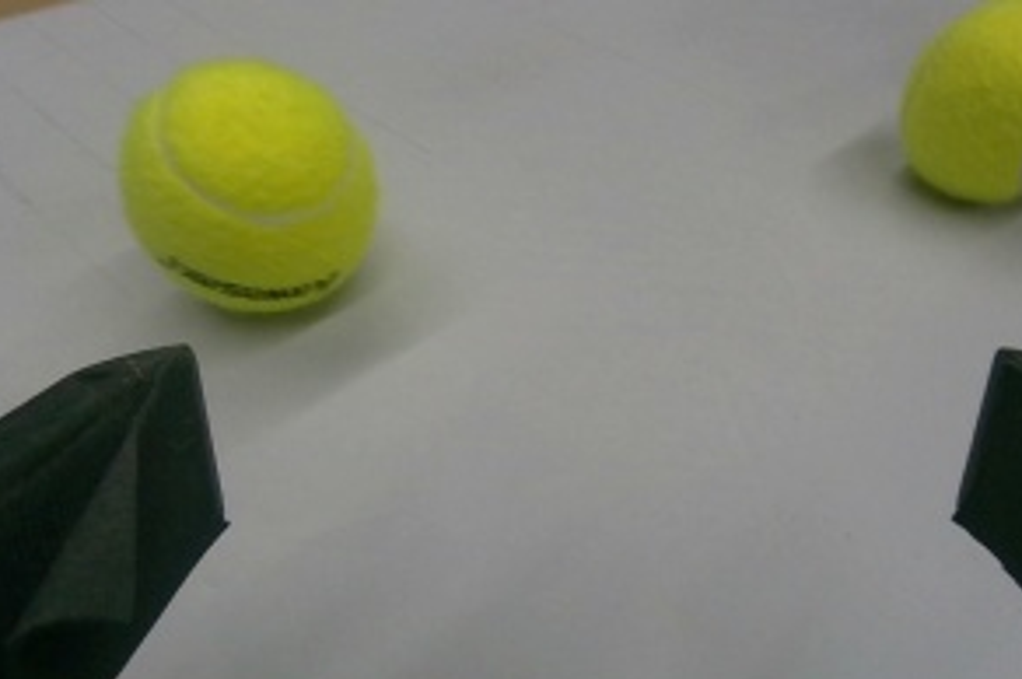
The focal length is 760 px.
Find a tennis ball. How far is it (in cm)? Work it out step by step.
Location: (243, 159)
Edge pixels: (120, 185), (376, 185)
Span in pixels = 376 - 120 = 256 px
True span: about 6.4 cm
Distance = focal length * true span / span in pixels = 760 * 6.4 / 256 = 19.0 cm
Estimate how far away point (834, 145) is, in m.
0.314
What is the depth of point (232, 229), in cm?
19.0
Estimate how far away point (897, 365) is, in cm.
22.8
